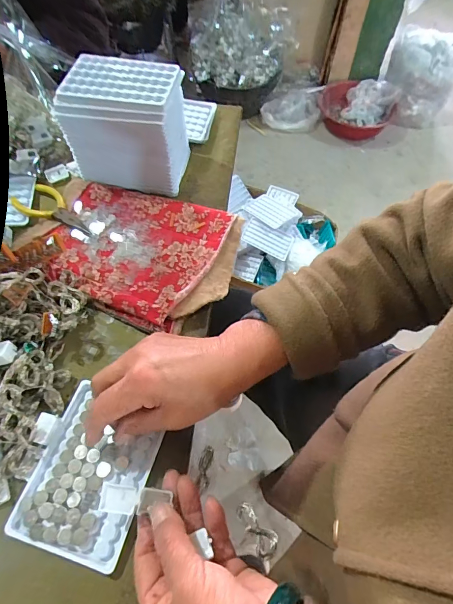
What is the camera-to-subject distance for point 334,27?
1.466 m

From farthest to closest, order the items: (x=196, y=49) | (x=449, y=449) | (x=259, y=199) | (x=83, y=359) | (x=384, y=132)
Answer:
(x=384, y=132), (x=196, y=49), (x=259, y=199), (x=83, y=359), (x=449, y=449)

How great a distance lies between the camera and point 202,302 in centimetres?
37.0

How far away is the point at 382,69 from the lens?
1.636 metres

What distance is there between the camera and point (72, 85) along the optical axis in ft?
1.285

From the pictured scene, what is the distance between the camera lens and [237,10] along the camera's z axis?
1.516 m

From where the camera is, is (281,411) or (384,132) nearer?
(281,411)

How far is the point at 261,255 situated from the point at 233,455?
53.8cm

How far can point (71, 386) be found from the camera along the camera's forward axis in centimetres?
34.4

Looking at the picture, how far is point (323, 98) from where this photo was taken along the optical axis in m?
1.612

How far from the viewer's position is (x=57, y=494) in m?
0.290

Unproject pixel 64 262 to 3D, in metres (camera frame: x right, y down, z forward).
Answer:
(-0.178, -0.043, 0.392)

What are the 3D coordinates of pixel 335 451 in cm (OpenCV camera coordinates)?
(11.0, 15.0, 36.1)

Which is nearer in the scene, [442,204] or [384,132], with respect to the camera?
[442,204]

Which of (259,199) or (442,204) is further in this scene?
(259,199)

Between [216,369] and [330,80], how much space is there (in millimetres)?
1823

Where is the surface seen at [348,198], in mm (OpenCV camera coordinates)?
(512, -437, 1507)

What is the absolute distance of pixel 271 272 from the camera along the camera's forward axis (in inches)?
37.48

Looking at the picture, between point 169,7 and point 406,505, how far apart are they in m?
1.821

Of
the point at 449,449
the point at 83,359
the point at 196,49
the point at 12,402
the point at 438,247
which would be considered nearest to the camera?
the point at 449,449

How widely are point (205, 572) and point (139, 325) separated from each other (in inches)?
8.82

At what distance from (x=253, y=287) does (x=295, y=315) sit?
23.56 inches

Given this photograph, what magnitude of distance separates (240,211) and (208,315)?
65.0 centimetres
